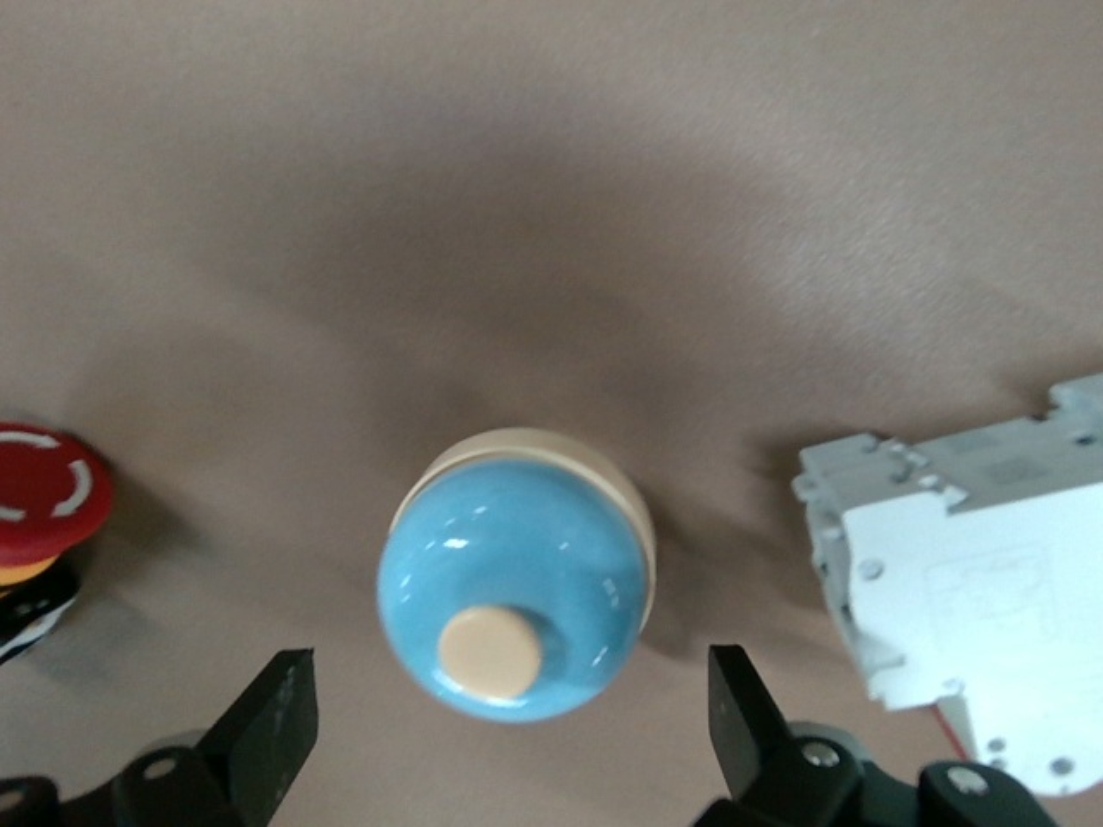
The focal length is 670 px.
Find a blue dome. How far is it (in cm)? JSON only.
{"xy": [519, 534], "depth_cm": 12.2}
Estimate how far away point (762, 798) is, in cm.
9.1
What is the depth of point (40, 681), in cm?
19.3
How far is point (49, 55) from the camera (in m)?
0.14
